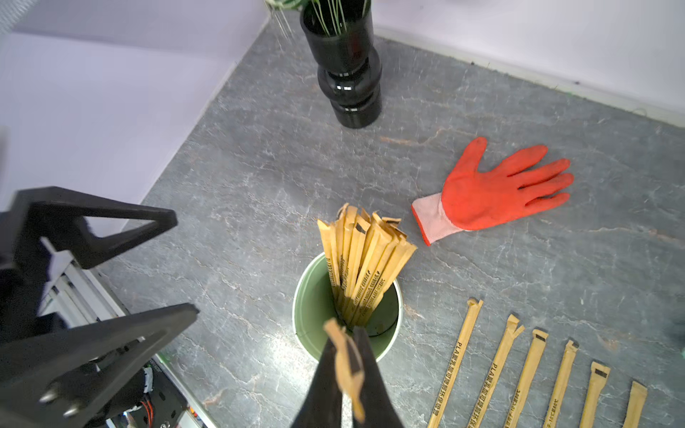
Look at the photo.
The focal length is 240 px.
Of the point at column 534, row 198 and the point at column 236, row 43, which has the smaller depth?
Answer: the point at column 534, row 198
Camera-to-point at column 401, row 209 range? No need to be exact. Write numbers in words.
Answer: thirty-nine centimetres
Need the closer of the point at column 399, row 338 and the point at column 400, row 21 to the camera.
Answer: the point at column 399, row 338
How far is it from the point at column 399, row 338 over to the point at column 236, row 43? No need to be exact. Write numbers in words.
Answer: sixty-six centimetres
What depth does the camera see the point at column 72, row 60 at? No need to be exact. Write numbers in words.
Answer: thirty-eight centimetres
The point at column 400, row 21 from the point at column 401, row 209, distance? No need to be exact. Write numbers in words.
Answer: thirty-five centimetres
Give the depth of the point at column 409, row 21 relative to the camera. No need to be exact. Write numbers in words.
Answer: forty-five centimetres
